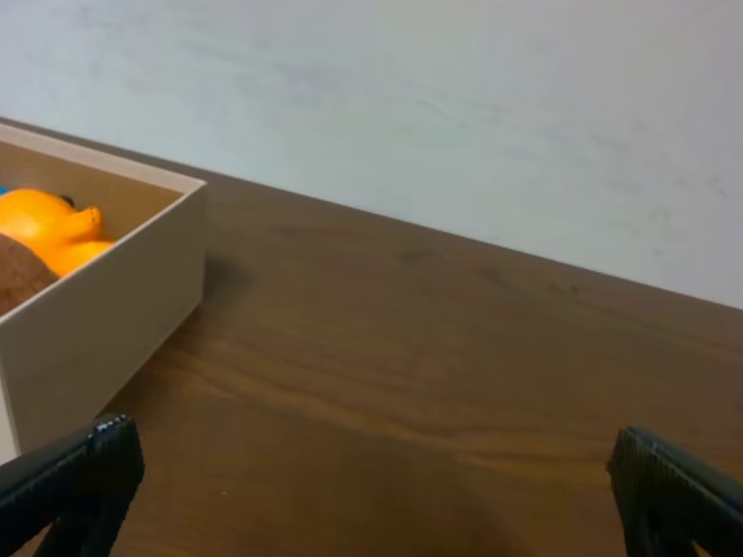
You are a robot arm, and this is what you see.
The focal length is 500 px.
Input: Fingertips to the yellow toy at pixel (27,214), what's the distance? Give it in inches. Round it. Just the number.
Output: 13
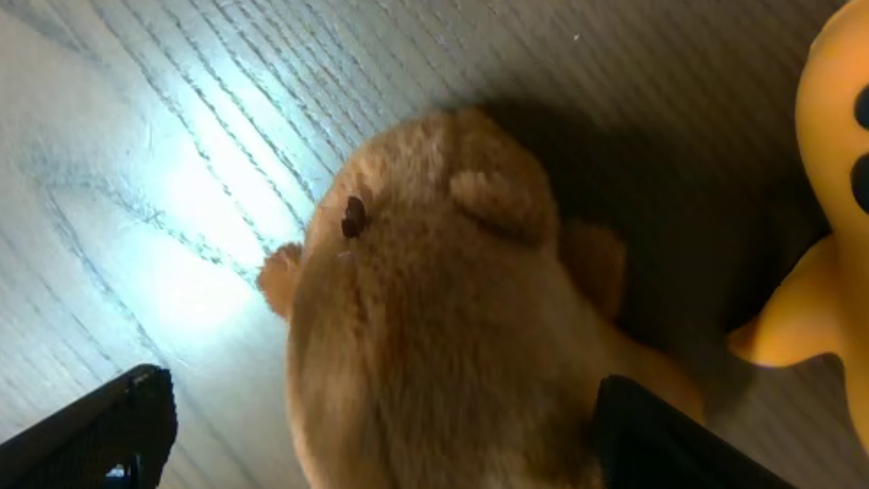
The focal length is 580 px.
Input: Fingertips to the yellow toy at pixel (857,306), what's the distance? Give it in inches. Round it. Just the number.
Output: 4
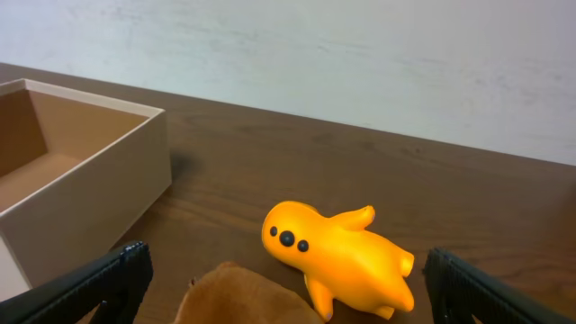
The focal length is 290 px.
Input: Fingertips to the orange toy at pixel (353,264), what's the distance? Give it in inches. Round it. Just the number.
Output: 6
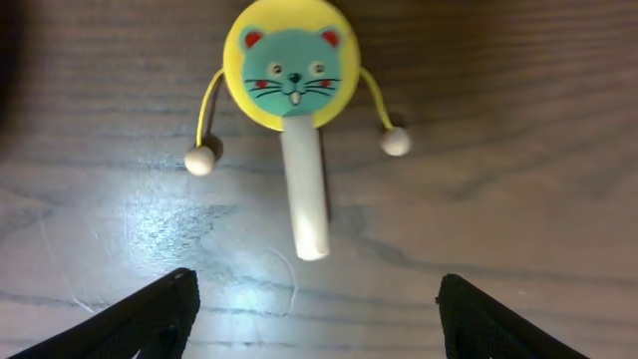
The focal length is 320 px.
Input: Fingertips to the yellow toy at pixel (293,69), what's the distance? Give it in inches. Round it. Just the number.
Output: 3
